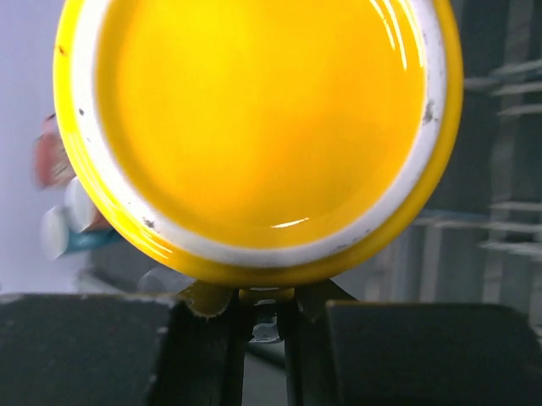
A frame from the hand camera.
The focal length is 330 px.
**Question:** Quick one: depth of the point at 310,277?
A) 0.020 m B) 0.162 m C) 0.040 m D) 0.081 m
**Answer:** D

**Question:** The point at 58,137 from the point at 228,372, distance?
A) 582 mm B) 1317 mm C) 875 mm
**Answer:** A

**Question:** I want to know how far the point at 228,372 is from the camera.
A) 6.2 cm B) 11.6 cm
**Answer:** A

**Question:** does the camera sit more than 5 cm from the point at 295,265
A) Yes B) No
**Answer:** A

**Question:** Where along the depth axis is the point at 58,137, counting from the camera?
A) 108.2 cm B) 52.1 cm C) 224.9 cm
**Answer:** B

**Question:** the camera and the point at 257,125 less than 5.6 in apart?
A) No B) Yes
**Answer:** B

